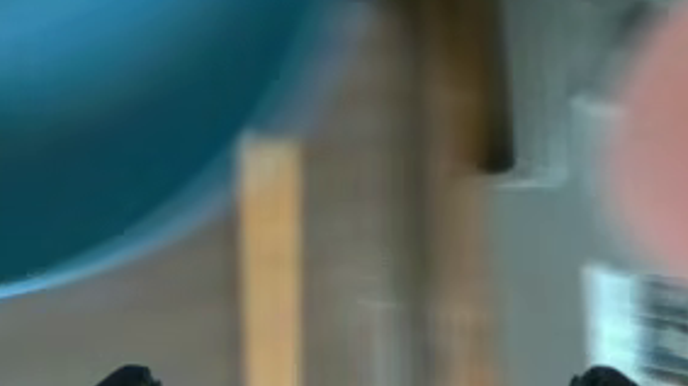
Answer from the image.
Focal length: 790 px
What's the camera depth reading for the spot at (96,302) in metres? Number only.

0.209

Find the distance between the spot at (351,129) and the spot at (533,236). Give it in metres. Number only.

0.102

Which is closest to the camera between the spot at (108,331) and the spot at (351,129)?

spot at (108,331)

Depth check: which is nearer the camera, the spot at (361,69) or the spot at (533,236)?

spot at (361,69)

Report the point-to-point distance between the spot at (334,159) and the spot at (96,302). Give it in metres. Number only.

0.099

